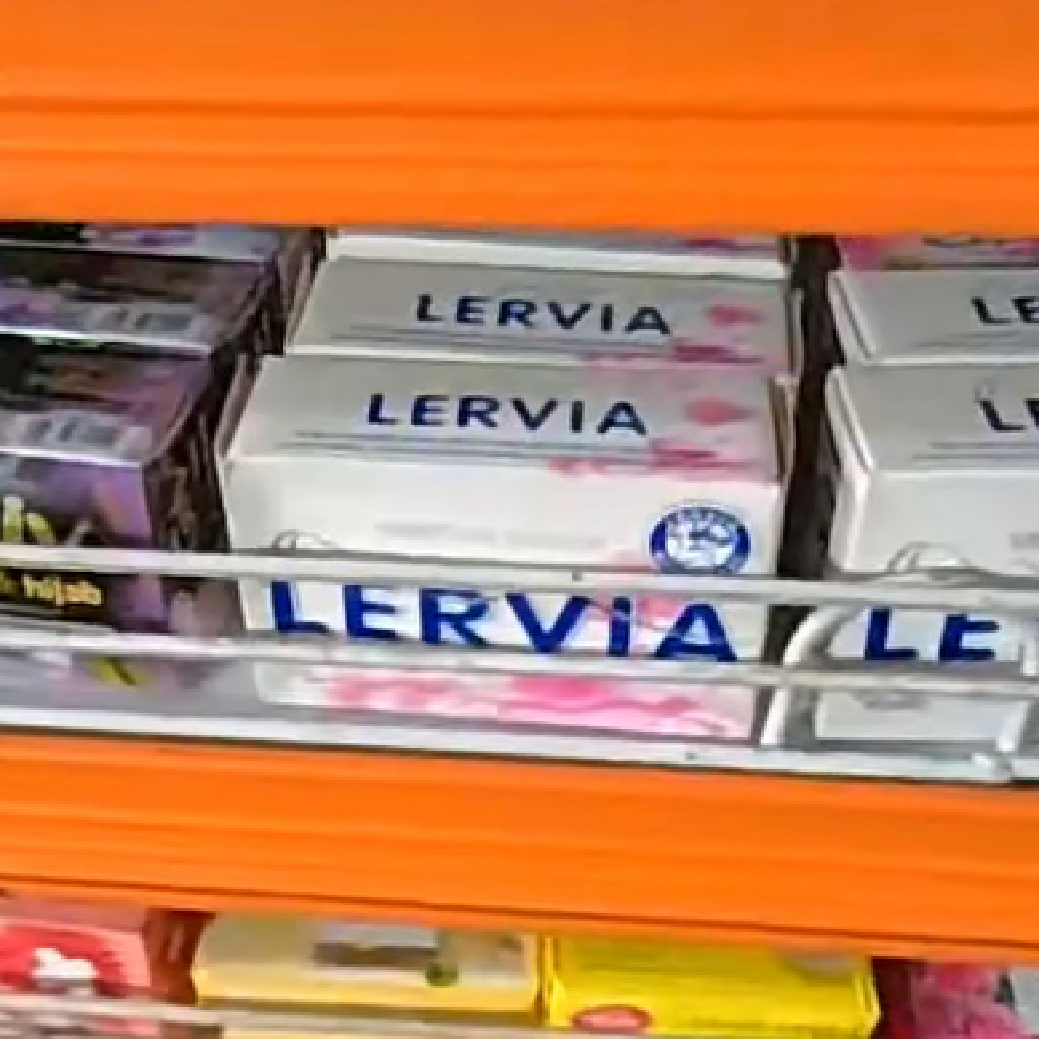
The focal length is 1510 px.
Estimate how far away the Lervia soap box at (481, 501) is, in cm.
27.7
